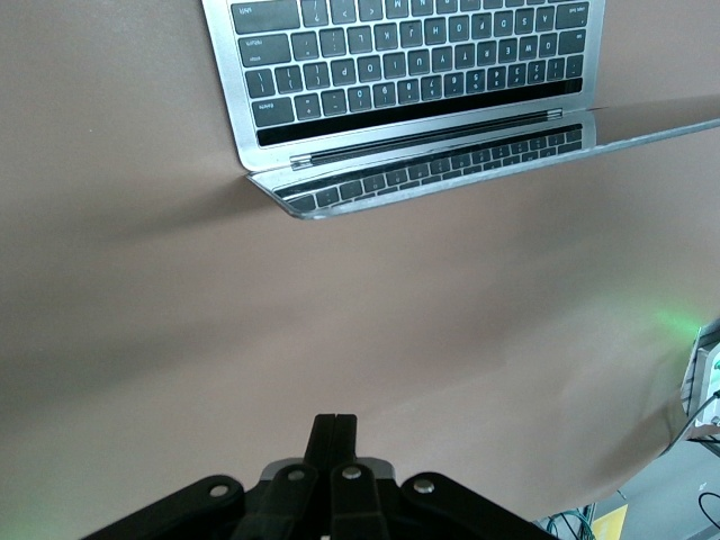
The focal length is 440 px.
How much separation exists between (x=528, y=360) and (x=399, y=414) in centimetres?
16.3

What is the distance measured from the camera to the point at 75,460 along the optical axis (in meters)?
0.35

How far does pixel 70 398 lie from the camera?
325 mm

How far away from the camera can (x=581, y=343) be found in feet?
1.71

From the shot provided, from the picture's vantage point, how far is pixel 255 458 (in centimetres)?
41.3

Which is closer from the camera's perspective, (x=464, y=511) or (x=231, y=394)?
(x=464, y=511)

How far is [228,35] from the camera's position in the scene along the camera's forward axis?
0.27 m

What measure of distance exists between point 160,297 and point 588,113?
0.38m

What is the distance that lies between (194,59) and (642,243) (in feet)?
1.58

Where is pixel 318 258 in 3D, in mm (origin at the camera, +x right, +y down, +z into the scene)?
(-36, -14, 352)

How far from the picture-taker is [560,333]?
1.639 ft

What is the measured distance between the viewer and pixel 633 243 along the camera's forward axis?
1.578ft

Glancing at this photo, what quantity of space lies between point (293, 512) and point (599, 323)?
0.51 metres

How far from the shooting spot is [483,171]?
0.770 feet

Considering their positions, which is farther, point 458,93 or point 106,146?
point 458,93

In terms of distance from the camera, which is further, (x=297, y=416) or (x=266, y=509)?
(x=297, y=416)

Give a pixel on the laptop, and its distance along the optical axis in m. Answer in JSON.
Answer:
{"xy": [415, 68], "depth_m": 0.314}

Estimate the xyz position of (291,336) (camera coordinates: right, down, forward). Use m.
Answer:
(-0.061, 0.053, 0.373)
